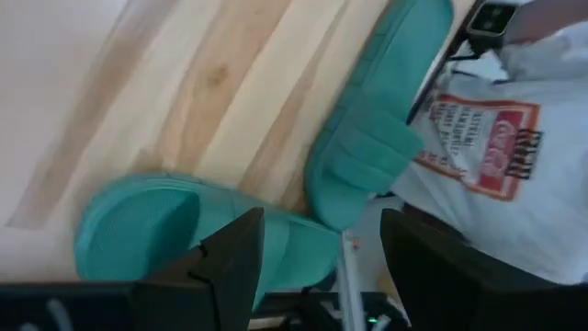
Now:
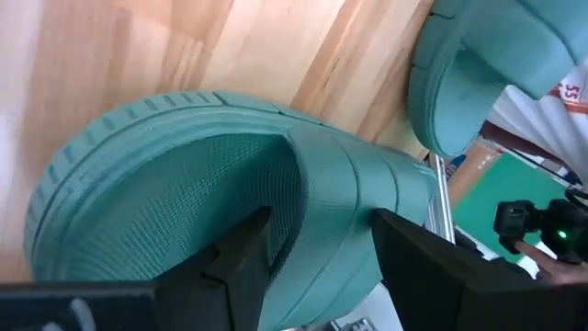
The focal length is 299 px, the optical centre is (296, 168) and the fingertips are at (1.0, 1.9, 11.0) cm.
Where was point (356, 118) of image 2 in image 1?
[278, 195]
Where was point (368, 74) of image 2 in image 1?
[279, 177]
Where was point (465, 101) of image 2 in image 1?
[345, 195]
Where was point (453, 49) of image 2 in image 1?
[320, 169]
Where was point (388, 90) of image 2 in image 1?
[295, 185]
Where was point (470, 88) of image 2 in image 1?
[345, 189]
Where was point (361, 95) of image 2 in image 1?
[277, 185]
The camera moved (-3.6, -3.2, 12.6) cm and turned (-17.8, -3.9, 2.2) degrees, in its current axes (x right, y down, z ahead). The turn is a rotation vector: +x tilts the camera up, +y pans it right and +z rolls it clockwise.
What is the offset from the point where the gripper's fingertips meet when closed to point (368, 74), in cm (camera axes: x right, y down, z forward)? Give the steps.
In image 1: (279, 177)
Lens distortion: small
Corrected for the turn = (279, 177) rotated by (17.8, 3.9, -2.2) degrees = (298, 82)
Shift in x = 298 - 368 = -70 px
Pixels from centre = 298 - 296 = 2 px
Depth = (focal length * move right - pixels from centre * move ahead) / shift = (299 * (-3.6) - 2 * 12.6) / (-70) = (-1076.4 - 25.2) / (-70) = -1101.6 / (-70) = 15.7 cm
Right of the camera = (x - centre x) * depth / focal length = (368 - 296) * 15.7 / 299 = 3.8 cm
Down from the camera = (y - centre y) * depth / focal length = (74 - 168) * 15.7 / 299 = -4.9 cm
Offset = (right, down, depth) - fingertips = (3.8, -4.9, 15.7) - (1.0, 1.9, 11.0) = (2.8, -6.8, 4.7) cm
Between the fingers? no
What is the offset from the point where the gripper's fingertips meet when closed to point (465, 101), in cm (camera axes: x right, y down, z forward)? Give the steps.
In image 1: (345, 195)
Lens distortion: small
Corrected for the turn = (345, 195) rotated by (17.8, 3.9, -2.2) degrees = (367, 98)
Shift in x = 367 - 465 = -98 px
Pixels from centre = 367 - 296 = 71 px
Depth = (focal length * move right - pixels from centre * move ahead) / shift = (299 * (-3.6) - 71 * 12.6) / (-98) = (-1076.4 - 894.6) / (-98) = -1971 / (-98) = 20.1 cm
Right of the camera = (x - centre x) * depth / focal length = (465 - 296) * 20.1 / 299 = 11.4 cm
Down from the camera = (y - centre y) * depth / focal length = (101 - 168) * 20.1 / 299 = -4.5 cm
Offset = (right, down, depth) - fingertips = (11.4, -4.5, 20.1) - (1.0, 1.9, 11.0) = (10.4, -6.4, 9.1) cm
Between the fingers? no
